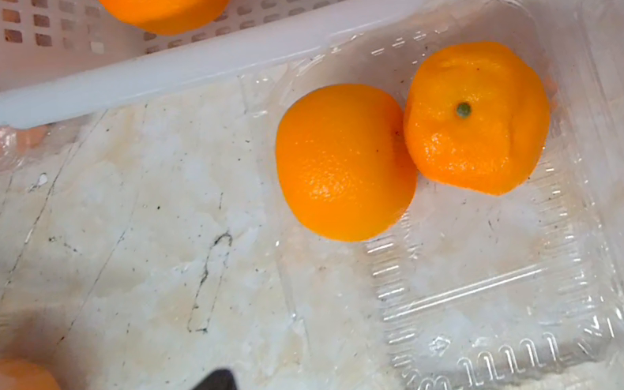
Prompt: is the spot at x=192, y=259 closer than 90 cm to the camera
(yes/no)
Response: yes

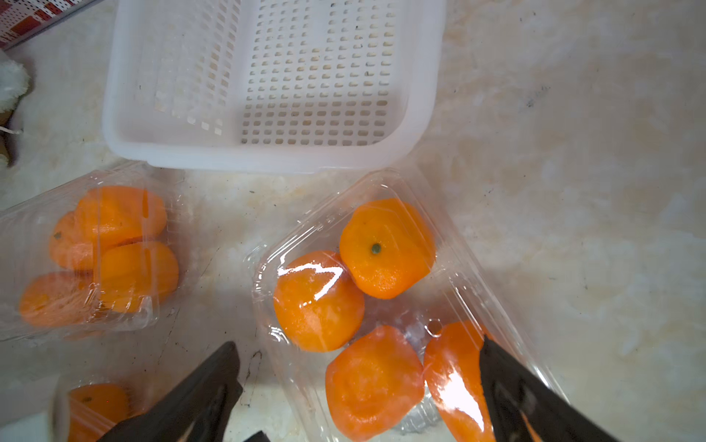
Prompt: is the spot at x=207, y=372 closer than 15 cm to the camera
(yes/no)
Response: yes

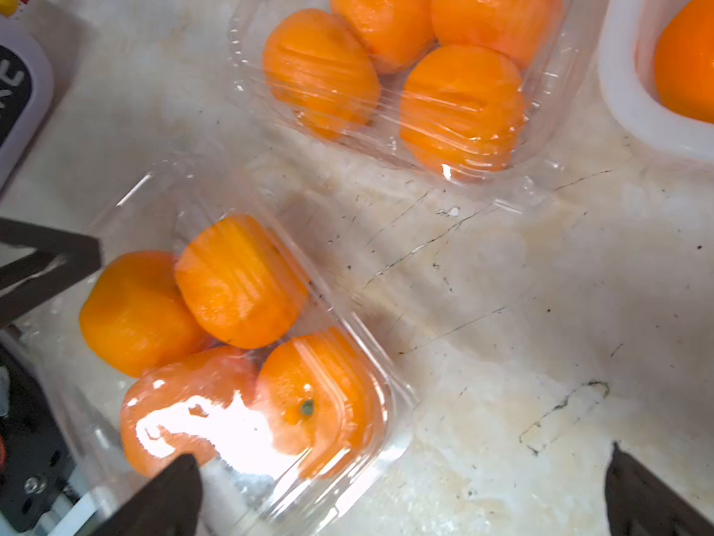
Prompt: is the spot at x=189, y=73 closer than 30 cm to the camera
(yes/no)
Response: no

